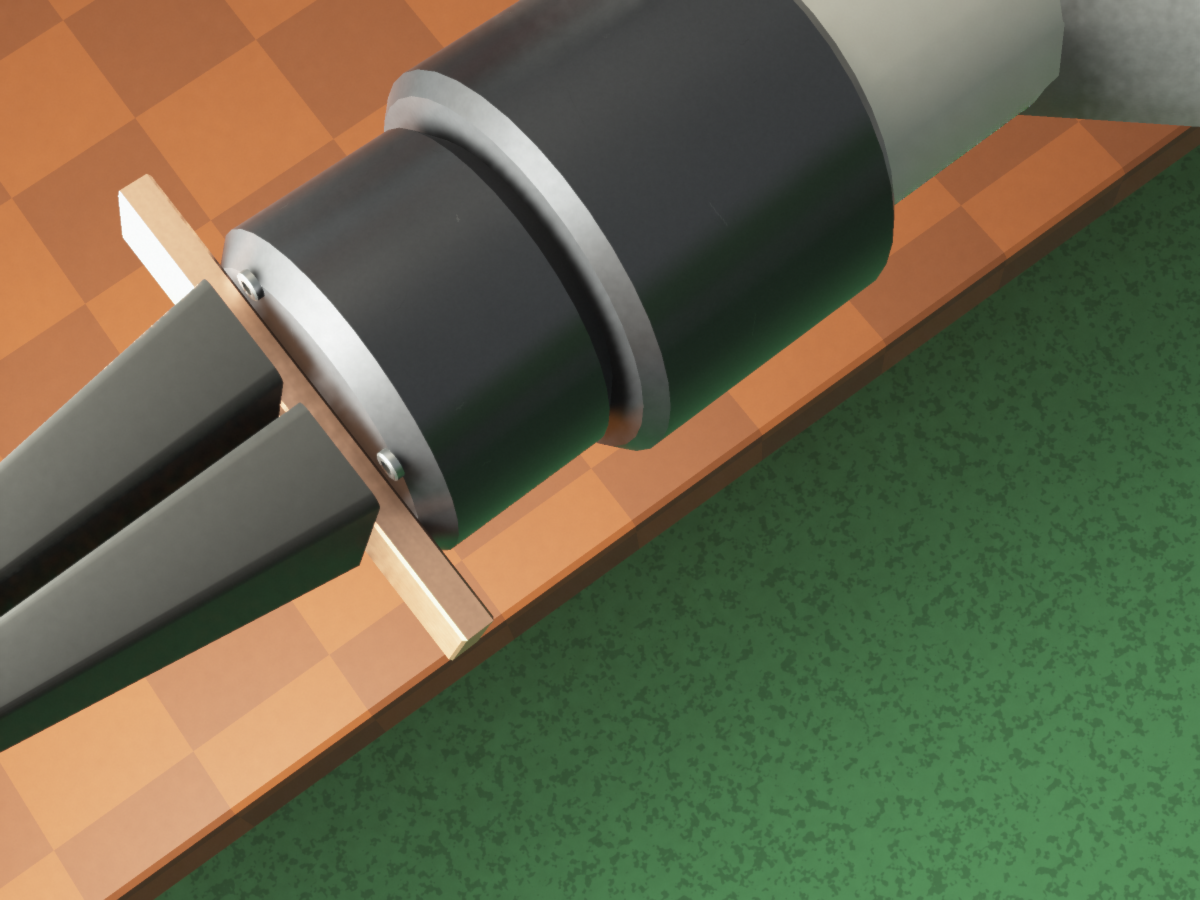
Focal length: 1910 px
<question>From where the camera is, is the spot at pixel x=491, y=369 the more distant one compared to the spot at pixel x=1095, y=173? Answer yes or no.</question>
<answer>No.</answer>
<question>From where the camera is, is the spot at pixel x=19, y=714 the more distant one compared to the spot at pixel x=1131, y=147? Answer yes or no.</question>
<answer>No.</answer>
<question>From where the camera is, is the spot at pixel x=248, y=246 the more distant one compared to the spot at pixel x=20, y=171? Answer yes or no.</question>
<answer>No.</answer>
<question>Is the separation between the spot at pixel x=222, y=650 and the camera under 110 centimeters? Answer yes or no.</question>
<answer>Yes.</answer>
